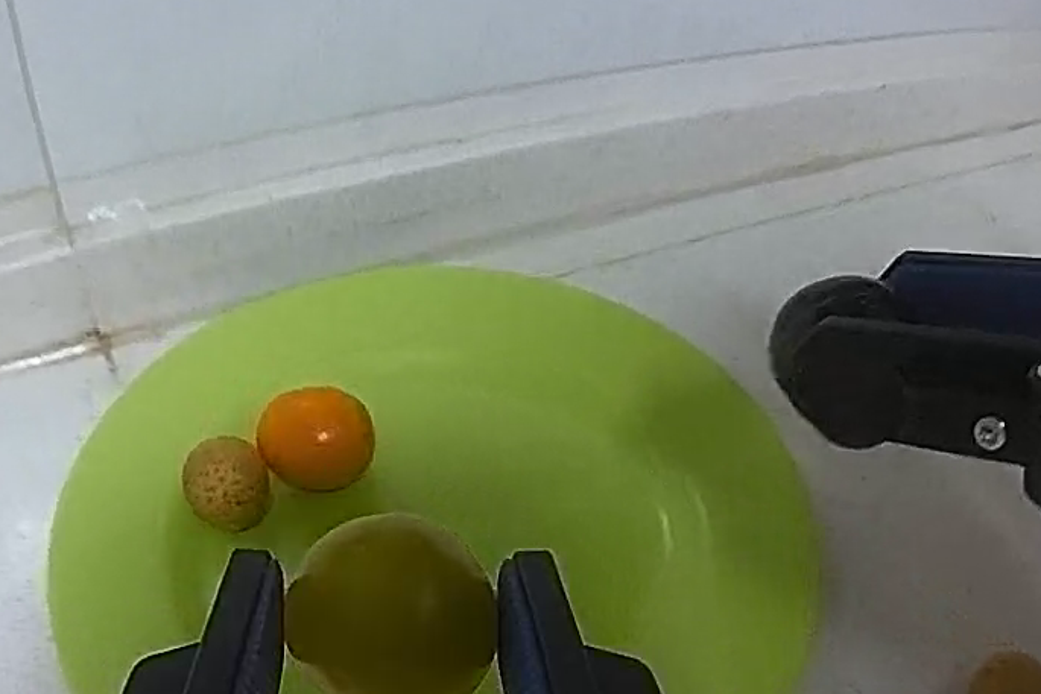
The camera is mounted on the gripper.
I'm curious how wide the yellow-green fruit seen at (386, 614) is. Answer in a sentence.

A gripper closing on the yellow-green fruit seen at (386, 614) needs an opening of about 28 mm.

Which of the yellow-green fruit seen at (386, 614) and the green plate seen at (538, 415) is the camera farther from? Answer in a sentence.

Given the yellow-green fruit seen at (386, 614) and the green plate seen at (538, 415), the farther one from the lens is the green plate.

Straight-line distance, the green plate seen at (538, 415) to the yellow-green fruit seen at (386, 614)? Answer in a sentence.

The green plate seen at (538, 415) and the yellow-green fruit seen at (386, 614) are 198 mm apart.

